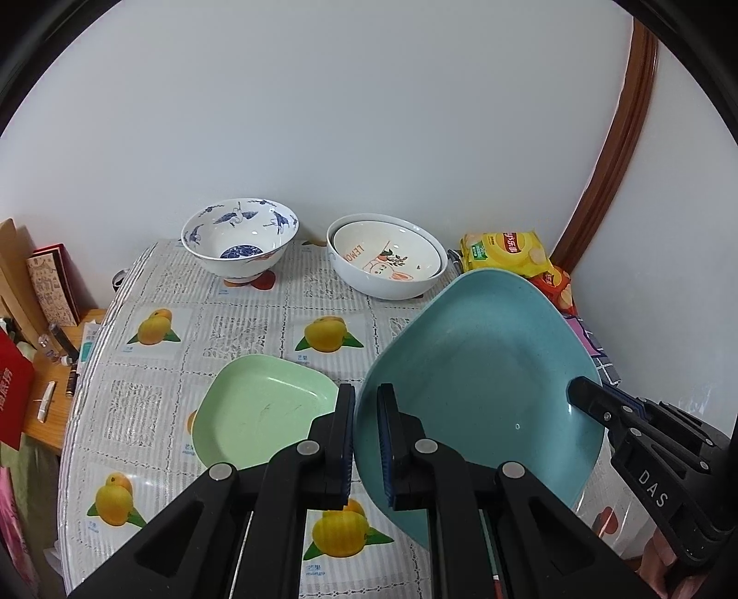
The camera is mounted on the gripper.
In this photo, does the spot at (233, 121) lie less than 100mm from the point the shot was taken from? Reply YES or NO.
NO
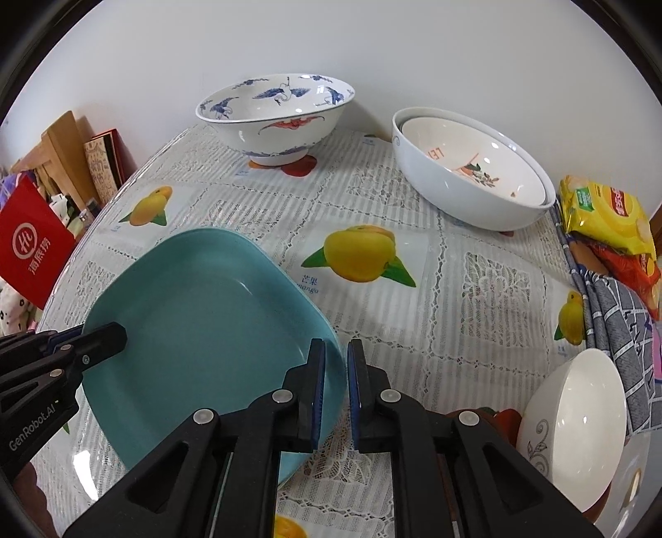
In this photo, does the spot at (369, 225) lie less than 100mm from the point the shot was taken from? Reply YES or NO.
NO
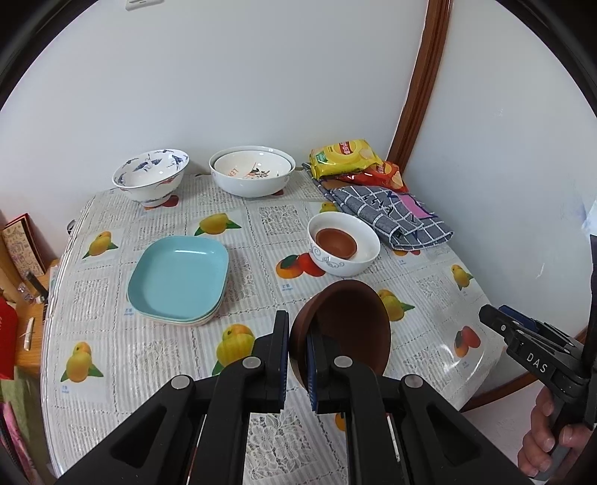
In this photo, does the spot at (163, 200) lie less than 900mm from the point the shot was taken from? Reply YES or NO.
YES
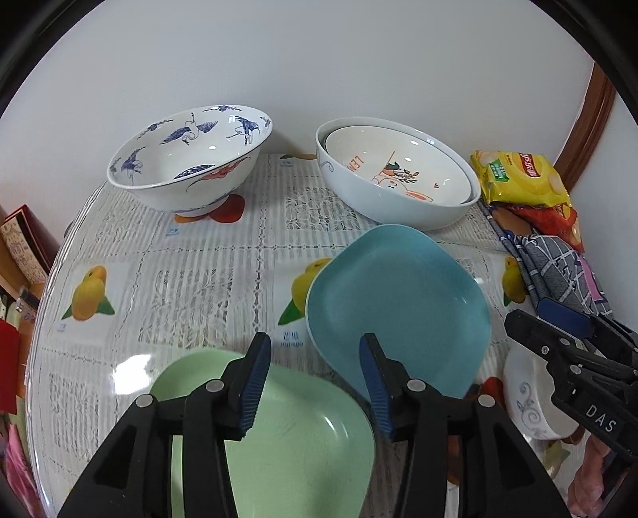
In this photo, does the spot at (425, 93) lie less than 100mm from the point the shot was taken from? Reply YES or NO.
NO
